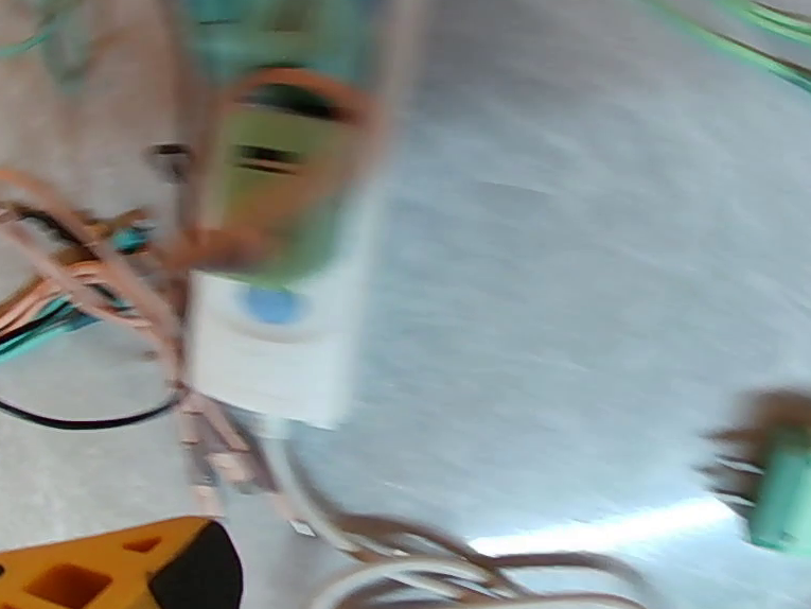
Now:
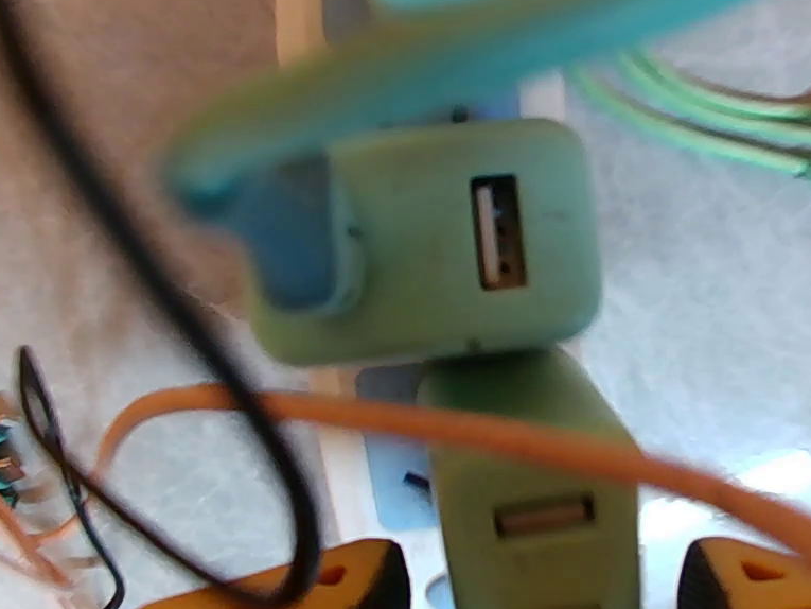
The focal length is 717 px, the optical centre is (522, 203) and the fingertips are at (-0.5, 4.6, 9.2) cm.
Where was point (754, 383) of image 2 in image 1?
[798, 215]
